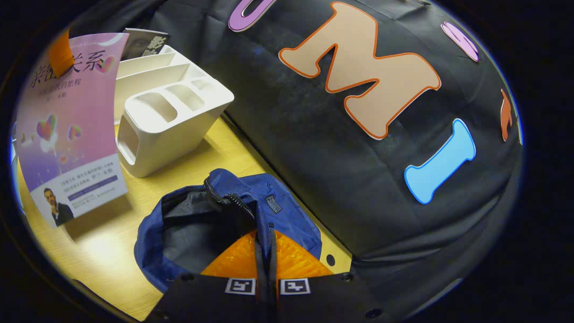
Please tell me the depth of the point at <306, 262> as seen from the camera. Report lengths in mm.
Looks like 89 mm.
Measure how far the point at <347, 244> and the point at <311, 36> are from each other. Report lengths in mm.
approx 733 mm
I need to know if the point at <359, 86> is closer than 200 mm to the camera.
nope
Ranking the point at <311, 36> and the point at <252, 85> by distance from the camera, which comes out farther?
Looks like the point at <252, 85>.
